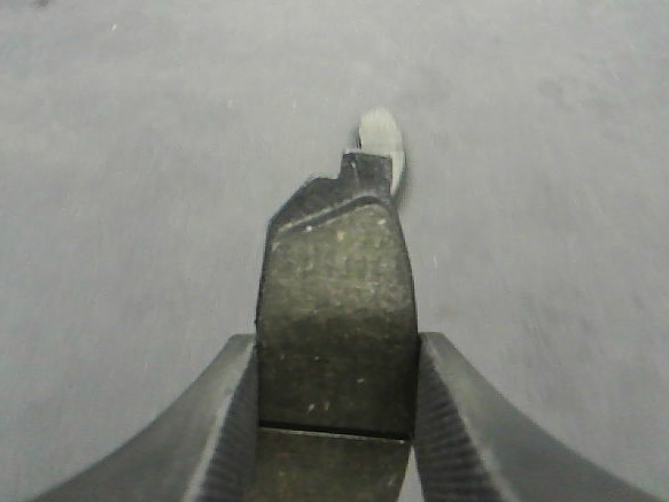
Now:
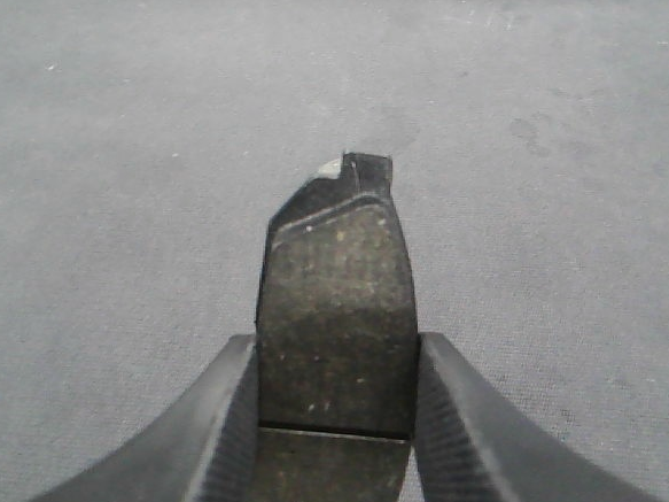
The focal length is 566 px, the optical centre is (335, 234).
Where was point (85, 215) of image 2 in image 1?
[151, 153]
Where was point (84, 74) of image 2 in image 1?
[144, 33]
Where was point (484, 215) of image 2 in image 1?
[513, 161]
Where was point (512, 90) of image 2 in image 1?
[541, 55]
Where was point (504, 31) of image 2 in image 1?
[534, 3]
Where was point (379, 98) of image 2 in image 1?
[416, 59]
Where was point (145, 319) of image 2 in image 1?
[208, 240]
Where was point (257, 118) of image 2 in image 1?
[304, 75]
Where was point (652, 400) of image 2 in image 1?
[662, 316]
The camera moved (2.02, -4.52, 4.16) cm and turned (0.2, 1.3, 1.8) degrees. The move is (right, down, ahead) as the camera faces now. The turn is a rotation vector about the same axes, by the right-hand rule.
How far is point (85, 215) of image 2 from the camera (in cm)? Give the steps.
In image 1: (151, 153)
Lens distortion: small
With the camera's turn undone = (151, 153) rotated by (-0.2, -1.3, -1.8) degrees = (134, 160)
Shift in y = 160 - 215 = -55 px
Pixels from centre = 160 - 234 = -74 px
Depth = (focal length × move down - pixels from centre × move ahead) / shift = (566 × (-4.52) - (-74) × 4.16) / (-55) = (-2558.32 - (-307.84)) / (-55) = -2250.48 / (-55) = 40.9 cm
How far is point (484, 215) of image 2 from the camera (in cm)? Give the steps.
In image 1: (513, 161)
Lens distortion: small
With the camera's turn undone = (513, 161) rotated by (-0.2, -1.3, -1.8) degrees = (497, 158)
Shift in y = 158 - 215 = -57 px
Pixels from centre = 158 - 234 = -76 px
Depth = (focal length × move down - pixels from centre × move ahead) / shift = (566 × (-4.52) - (-76) × 4.16) / (-57) = (-2558.32 - (-316.16)) / (-57) = -2242.16 / (-57) = 39.3 cm
